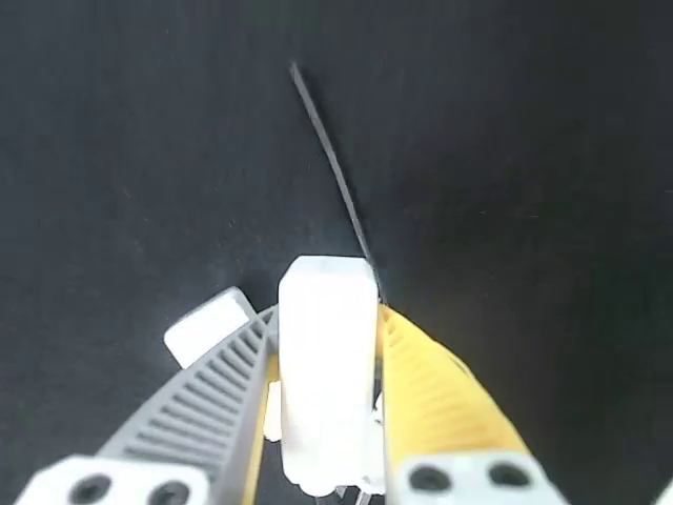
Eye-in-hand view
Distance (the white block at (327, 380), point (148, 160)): 11.0 cm
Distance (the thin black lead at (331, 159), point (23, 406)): 15.5 cm
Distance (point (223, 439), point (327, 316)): 3.5 cm
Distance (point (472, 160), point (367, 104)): 4.5 cm
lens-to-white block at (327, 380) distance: 11.2 cm
